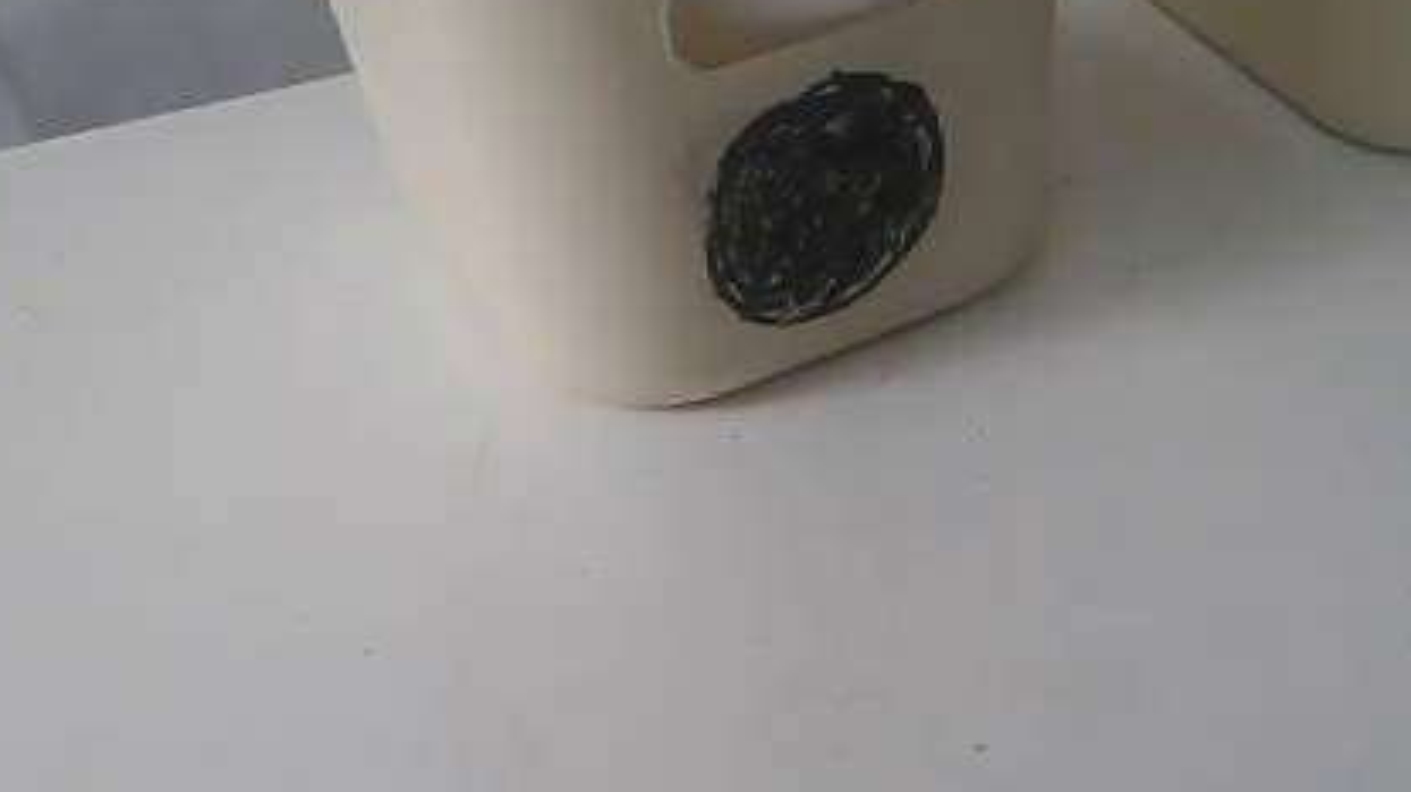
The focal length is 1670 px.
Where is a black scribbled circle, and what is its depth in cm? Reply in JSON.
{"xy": [824, 192], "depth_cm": 43.0}
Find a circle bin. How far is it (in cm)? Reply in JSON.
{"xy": [688, 209], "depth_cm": 41.8}
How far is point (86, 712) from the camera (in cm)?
40.8
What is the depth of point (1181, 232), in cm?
49.7
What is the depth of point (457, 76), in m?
0.399
